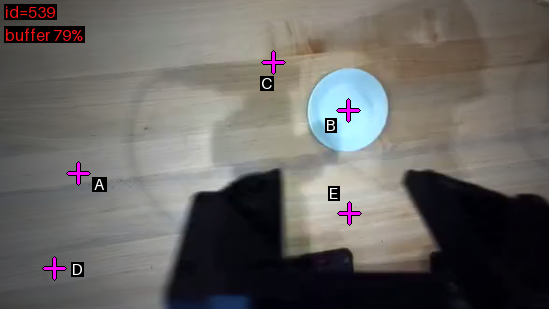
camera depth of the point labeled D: 46.5 cm
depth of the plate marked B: 47.7 cm
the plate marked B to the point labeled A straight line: 37.6 cm
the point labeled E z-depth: 50.9 cm
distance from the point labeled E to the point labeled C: 24.6 cm
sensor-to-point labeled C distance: 45.8 cm
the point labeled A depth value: 44.8 cm
